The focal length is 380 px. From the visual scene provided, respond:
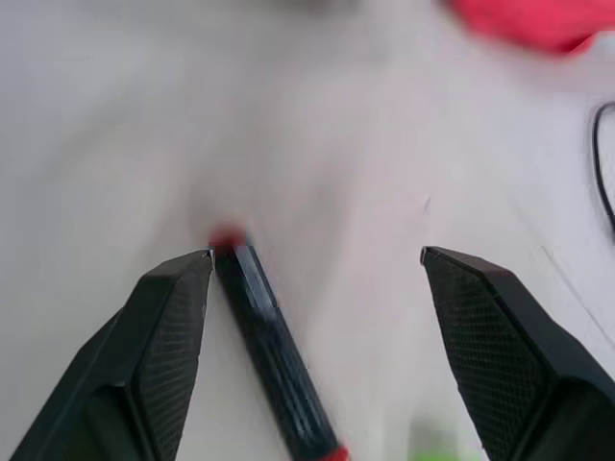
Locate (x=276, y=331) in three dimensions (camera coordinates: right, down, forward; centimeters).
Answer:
(-1.1, 4.3, 16.2)

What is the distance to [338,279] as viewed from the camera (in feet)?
0.605

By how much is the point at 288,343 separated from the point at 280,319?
0.011 meters

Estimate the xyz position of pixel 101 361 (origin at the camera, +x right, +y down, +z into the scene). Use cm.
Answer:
(-3.2, 2.0, 5.9)

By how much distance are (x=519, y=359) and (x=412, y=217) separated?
168mm

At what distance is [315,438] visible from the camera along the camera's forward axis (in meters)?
0.147

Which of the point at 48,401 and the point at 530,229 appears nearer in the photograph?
the point at 48,401

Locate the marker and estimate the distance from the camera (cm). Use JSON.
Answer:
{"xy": [270, 347], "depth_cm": 15.8}

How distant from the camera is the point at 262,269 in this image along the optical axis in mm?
176

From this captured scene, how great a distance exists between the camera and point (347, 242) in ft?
0.649

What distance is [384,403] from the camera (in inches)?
6.36

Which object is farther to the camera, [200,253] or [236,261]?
[236,261]

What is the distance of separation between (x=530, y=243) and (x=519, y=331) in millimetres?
225

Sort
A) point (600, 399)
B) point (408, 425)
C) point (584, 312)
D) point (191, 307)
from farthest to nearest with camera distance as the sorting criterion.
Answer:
1. point (584, 312)
2. point (408, 425)
3. point (191, 307)
4. point (600, 399)

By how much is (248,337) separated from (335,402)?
4.6 centimetres

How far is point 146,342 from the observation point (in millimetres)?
62

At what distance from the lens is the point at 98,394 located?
0.185 ft

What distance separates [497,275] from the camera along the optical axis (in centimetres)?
7.4
